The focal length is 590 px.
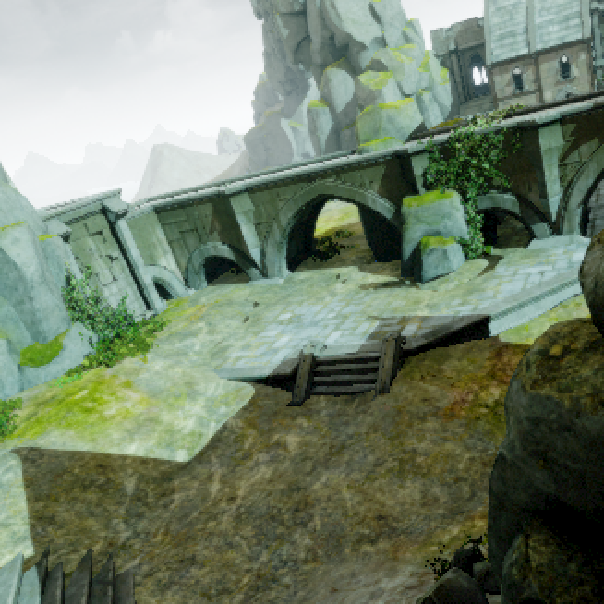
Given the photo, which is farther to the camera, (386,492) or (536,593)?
(386,492)

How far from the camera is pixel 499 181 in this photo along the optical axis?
23.4 m

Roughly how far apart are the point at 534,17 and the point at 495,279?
3852 centimetres

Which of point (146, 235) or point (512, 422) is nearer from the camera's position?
point (512, 422)

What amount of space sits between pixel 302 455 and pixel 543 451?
1213 cm

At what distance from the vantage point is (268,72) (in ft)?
257

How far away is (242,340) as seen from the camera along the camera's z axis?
78.2 ft

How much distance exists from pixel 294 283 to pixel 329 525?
1685 centimetres

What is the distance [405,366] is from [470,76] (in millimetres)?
47374

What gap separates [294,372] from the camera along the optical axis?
775 inches

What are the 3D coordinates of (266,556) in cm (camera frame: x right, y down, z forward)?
(-74, 586, 1342)

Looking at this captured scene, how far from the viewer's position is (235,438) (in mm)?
17979

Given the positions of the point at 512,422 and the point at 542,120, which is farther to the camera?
the point at 542,120

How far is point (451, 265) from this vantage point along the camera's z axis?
23.2 m

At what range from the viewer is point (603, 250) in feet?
14.9

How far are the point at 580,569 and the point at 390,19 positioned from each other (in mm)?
59006

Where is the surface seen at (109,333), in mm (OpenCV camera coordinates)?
(-7714, 1395, 25847)

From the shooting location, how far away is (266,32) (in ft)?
248

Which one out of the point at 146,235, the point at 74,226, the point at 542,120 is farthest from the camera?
the point at 146,235

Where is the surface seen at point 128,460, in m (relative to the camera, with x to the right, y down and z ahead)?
(-4.88, 4.65, 17.74)

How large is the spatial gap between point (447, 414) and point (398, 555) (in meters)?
4.97

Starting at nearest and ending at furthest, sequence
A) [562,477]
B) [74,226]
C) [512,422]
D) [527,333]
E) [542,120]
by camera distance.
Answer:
[562,477] → [512,422] → [527,333] → [542,120] → [74,226]

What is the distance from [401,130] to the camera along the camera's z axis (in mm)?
27737
